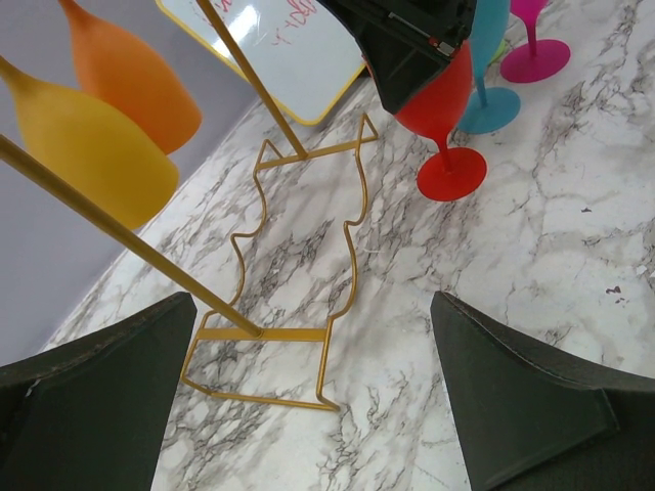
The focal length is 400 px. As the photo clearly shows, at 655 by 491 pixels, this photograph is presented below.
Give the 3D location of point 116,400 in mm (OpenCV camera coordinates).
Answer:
(-51, 36, 95)

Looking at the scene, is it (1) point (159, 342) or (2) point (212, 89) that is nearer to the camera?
(1) point (159, 342)

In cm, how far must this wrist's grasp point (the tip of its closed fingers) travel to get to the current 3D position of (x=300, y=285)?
30.2

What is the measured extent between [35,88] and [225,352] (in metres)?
0.298

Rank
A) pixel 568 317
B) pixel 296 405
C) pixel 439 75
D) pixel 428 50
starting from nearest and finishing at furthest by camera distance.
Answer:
1. pixel 428 50
2. pixel 439 75
3. pixel 568 317
4. pixel 296 405

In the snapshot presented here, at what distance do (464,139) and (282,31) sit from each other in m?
0.308

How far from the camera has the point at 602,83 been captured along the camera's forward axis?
41.4cm

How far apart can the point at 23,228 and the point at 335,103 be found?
1.568ft

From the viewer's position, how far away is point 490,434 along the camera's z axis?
97mm

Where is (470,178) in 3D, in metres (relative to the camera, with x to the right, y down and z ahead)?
(0.146, -0.076, 0.421)

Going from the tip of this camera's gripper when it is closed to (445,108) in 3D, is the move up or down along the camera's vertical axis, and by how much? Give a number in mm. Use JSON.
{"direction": "up", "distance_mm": 136}

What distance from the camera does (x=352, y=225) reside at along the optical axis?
425 mm

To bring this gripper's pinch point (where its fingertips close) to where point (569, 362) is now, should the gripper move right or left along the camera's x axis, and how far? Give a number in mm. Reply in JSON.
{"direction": "right", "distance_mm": 56}

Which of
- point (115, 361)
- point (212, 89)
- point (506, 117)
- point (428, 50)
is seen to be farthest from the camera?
point (212, 89)

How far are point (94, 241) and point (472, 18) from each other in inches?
24.38

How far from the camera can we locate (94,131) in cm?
27.2

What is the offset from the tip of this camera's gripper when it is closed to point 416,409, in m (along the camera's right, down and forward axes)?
(0.076, 0.110, 0.174)

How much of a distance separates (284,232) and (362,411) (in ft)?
0.810

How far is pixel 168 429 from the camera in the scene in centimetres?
42.4

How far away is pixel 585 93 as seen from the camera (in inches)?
16.38

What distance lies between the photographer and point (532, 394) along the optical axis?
0.252 feet

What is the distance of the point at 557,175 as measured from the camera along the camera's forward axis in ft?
1.245

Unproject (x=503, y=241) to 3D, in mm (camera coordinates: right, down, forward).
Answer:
(159, -8, 368)

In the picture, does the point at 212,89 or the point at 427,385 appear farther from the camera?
the point at 212,89

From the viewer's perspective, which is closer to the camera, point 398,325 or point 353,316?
point 398,325

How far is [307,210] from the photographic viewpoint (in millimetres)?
511

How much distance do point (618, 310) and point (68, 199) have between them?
14.91 inches
